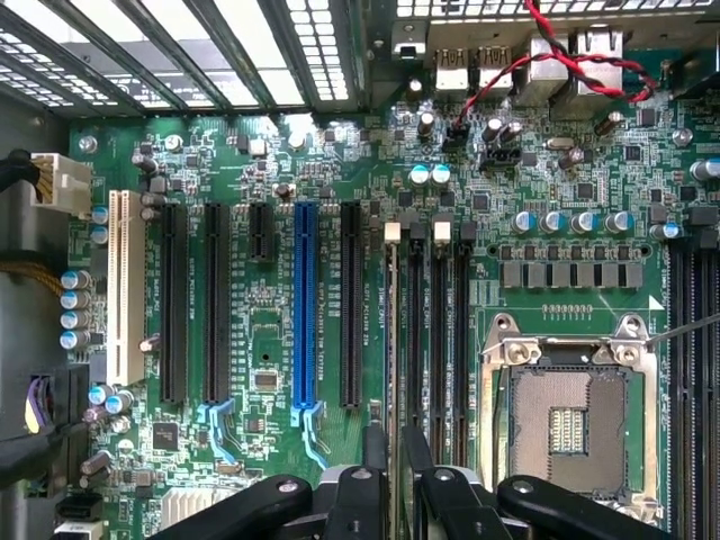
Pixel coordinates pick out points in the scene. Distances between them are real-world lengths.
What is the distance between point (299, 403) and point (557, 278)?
0.408 feet

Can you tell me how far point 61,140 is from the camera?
0.684 ft

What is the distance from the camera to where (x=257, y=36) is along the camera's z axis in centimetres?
14.4

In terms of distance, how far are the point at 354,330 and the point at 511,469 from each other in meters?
0.09

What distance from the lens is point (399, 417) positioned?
197 millimetres

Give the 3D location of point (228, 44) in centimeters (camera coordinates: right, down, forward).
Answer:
(-4.3, -7.7, 14.6)

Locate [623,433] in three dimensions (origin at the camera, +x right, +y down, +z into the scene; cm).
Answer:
(11.6, 7.0, 19.2)

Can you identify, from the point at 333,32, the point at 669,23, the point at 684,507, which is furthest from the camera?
the point at 684,507

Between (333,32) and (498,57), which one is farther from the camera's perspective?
(498,57)

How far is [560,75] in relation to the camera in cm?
17.0

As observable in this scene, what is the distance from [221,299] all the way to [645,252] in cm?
19.0

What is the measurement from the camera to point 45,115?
20.1 cm

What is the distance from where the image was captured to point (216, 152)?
8.12 inches

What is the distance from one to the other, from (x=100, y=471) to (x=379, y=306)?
15.0 cm

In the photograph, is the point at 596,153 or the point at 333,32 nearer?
the point at 333,32

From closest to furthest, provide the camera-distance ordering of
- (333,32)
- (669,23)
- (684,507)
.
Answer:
(333,32)
(669,23)
(684,507)

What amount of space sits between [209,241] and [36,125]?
9.5 cm

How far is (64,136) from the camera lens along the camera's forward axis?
0.688 ft

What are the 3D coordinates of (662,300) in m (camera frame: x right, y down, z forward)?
(0.133, 0.011, 0.193)

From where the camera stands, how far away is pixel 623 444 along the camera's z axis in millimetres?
192

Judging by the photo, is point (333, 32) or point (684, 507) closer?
point (333, 32)

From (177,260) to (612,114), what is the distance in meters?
0.20

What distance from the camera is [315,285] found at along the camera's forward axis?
0.20m
